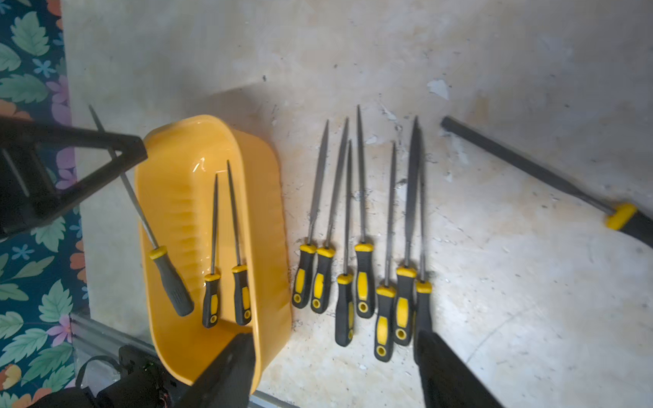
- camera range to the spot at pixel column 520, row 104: 7 in
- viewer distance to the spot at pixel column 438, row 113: 8 in
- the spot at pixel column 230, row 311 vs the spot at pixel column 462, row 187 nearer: The spot at pixel column 462, row 187
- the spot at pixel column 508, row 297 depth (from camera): 8 in
